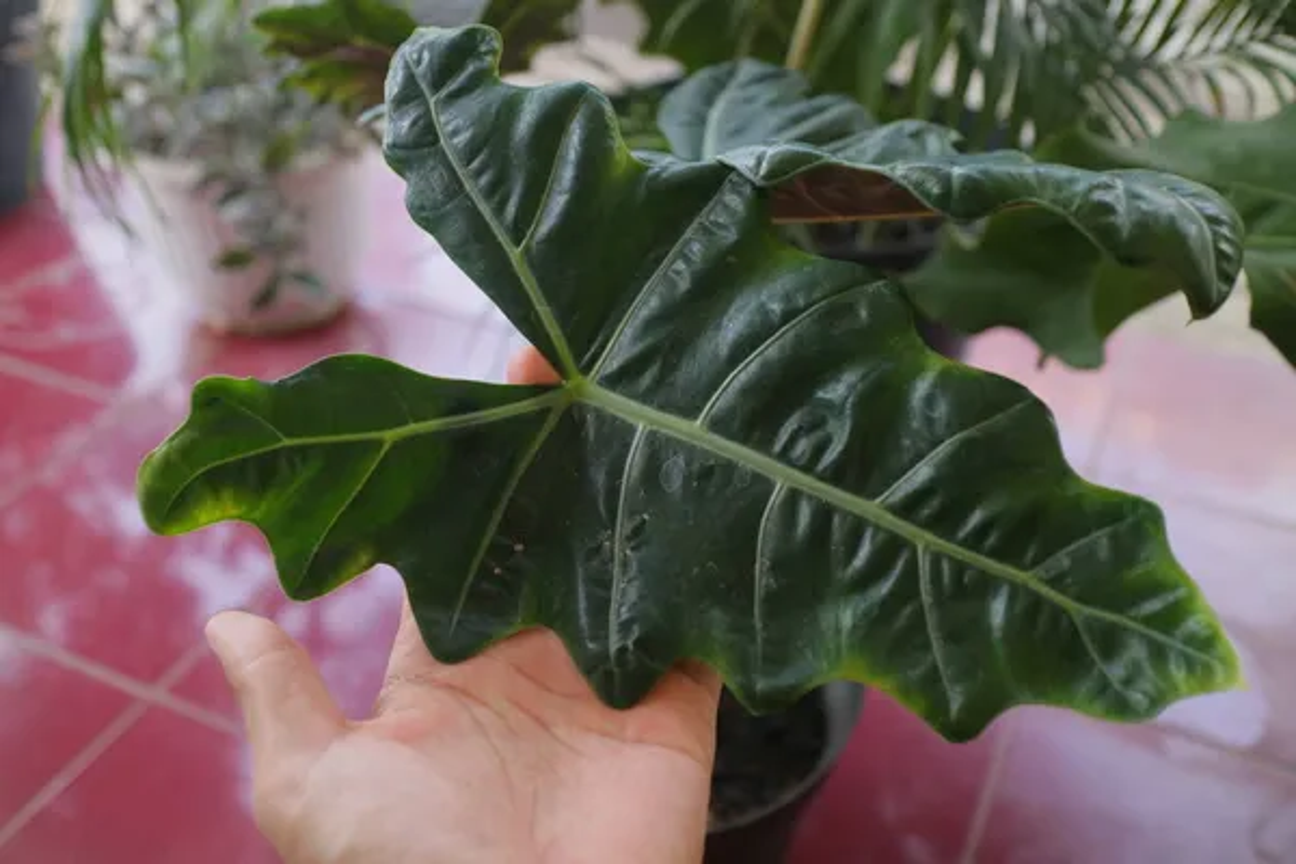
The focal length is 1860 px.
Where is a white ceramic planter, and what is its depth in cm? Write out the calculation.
Position in the image: (212, 236)
Edges: (141, 236), (363, 249)
Span in the image = √((363 − 141)² + (249 − 236)²) = 222 px
True span ≈ 20.0 cm
Distance from the camera = focal length × true span / span in the image = 1860 × 20.0 / 222 = 167.6 cm
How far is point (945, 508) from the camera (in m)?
0.77
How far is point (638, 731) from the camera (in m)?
0.85
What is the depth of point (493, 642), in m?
0.85
